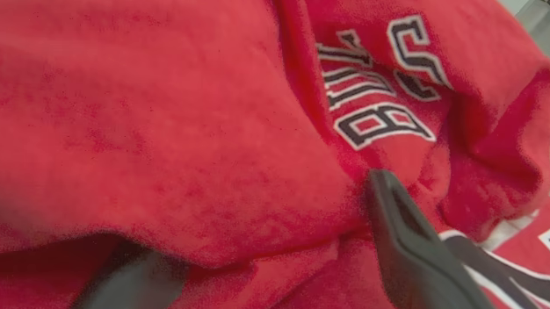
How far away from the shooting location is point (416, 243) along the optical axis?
8.4 centimetres

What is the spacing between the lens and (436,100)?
138 millimetres

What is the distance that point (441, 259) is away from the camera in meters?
0.080

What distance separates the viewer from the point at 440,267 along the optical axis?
0.078 metres

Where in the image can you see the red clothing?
(55, 75)
